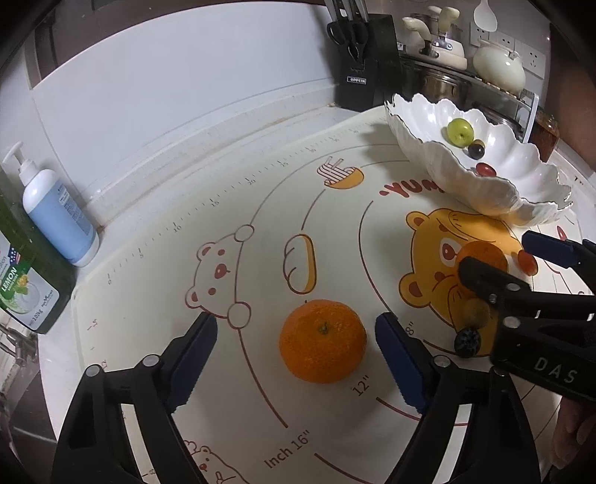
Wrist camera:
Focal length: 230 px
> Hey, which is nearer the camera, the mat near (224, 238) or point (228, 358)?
point (228, 358)
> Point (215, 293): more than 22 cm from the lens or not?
No
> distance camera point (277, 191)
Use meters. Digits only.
0.237
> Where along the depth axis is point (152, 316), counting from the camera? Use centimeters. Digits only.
15.8
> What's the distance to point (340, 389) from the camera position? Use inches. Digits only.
4.6
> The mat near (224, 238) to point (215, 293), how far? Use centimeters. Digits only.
5.6
